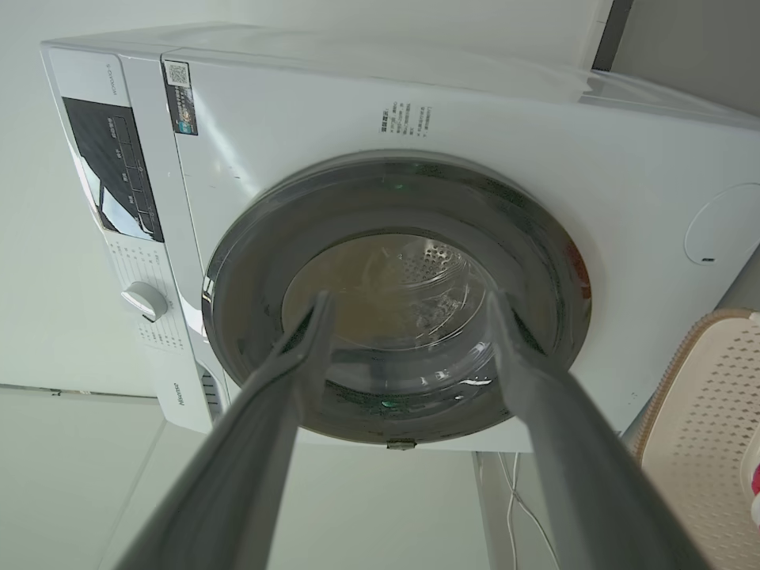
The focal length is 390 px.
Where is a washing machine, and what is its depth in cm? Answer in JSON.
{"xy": [407, 175], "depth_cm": 36.5}
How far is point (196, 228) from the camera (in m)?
0.456
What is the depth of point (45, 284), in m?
1.384
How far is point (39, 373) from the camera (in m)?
1.700
